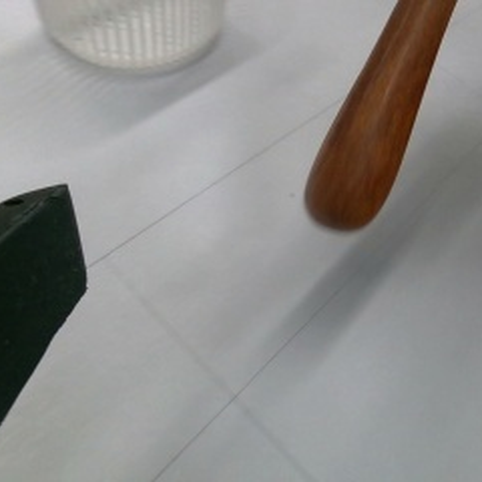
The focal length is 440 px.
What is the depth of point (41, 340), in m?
0.075
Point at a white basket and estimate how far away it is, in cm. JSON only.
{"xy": [145, 35], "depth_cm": 26.0}
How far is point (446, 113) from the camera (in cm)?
33.0
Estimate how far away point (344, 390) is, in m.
0.206
